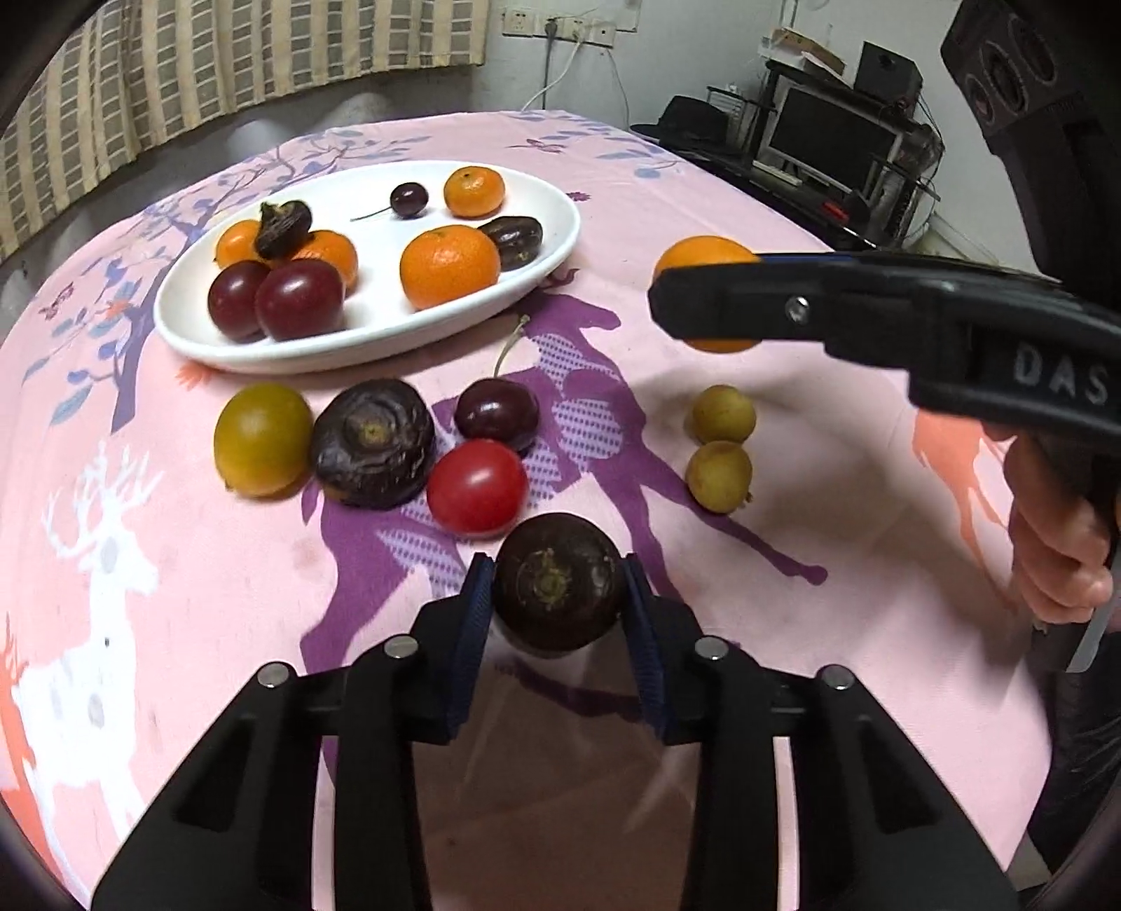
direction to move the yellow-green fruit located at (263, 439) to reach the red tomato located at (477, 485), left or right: right
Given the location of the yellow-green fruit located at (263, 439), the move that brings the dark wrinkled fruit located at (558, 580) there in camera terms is 9.5 centimetres left, 3.6 centimetres up and 1.4 centimetres forward.
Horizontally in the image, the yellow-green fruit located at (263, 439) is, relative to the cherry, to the left.
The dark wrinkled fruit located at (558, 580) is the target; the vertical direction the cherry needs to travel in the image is down.
